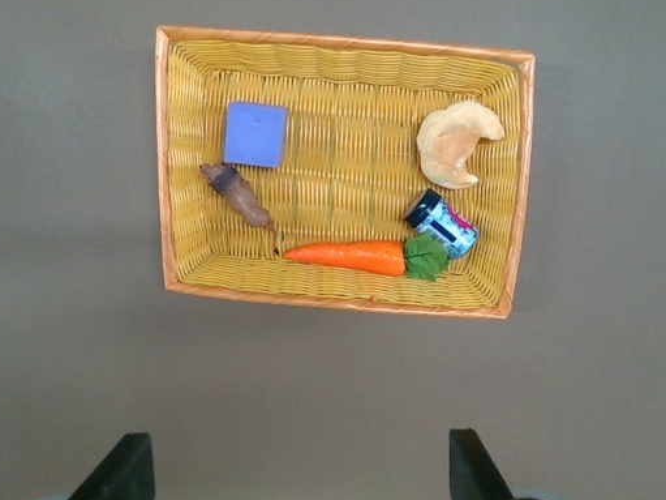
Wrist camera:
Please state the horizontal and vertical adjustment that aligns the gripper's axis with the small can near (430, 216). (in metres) The gripper should go 0.119 metres to the right and 0.055 metres up.
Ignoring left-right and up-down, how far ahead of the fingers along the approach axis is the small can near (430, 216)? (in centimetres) Around 40.7 centimetres forward.
